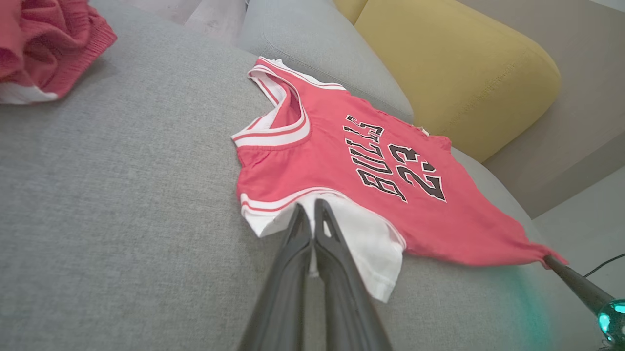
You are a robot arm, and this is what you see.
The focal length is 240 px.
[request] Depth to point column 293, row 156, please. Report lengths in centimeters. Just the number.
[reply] 23.4
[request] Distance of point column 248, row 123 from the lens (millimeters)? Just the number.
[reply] 240
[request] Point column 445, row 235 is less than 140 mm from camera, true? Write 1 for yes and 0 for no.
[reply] 0
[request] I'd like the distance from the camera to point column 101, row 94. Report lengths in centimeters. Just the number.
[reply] 18.1
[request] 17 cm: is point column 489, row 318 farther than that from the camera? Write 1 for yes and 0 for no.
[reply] 1
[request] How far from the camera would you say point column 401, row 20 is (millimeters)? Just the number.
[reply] 1051
